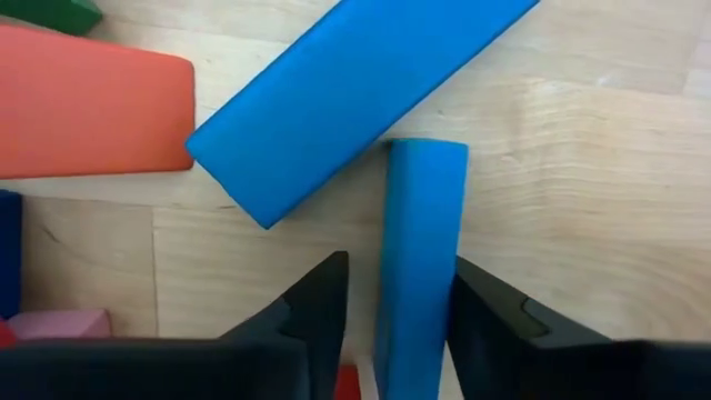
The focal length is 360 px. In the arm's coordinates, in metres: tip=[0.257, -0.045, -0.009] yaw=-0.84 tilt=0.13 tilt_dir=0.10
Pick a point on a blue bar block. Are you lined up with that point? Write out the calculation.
Blue bar block: pixel (11, 199)
Spot straight below the gripper: (392, 262)
Gap right in the image: about -0.102 m
Gap up in the image: about 0.022 m
Image right, in the arm's axes = (cos(yaw), sin(yaw)) = (cos(-0.84), sin(-0.84)) = (0.667, -0.745)
Image up, in the arm's axes = (-sin(yaw), cos(yaw)) = (0.745, 0.667)
Move = gap right * image right + gap up * image up = -0.102 * (0.667, -0.745) + 0.022 * (0.745, 0.667) = (-0.052, 0.091) m
Target = tip + move = (0.257, -0.045) + (-0.052, 0.091) = (0.205, 0.046) m
Length of the move = sqrt((-0.052)^2 + 0.091^2) = 0.105 m
Lined up (within 0.02 m)? 0.105 >= 0.02, so no
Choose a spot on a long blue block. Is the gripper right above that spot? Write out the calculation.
Long blue block: pixel (383, 48)
Spot straight below the gripper: (392, 262)
Gap right in the image: about -0.005 m
Gap up in the image: about 0.058 m
Image right, in the arm's axes = (cos(yaw), sin(yaw)) = (cos(-0.84), sin(-0.84)) = (0.667, -0.745)
Image up, in the arm's axes = (-sin(yaw), cos(yaw)) = (0.745, 0.667)
Move = gap right * image right + gap up * image up = -0.005 * (0.667, -0.745) + 0.058 * (0.745, 0.667) = (0.040, 0.042) m
Target = tip + move = (0.257, -0.045) + (0.040, 0.042) = (0.297, -0.003) m
Length of the move = sqrt(0.040^2 + 0.042^2) = 0.058 m
Lined up (within 0.02 m)? 0.058 >= 0.02, so no
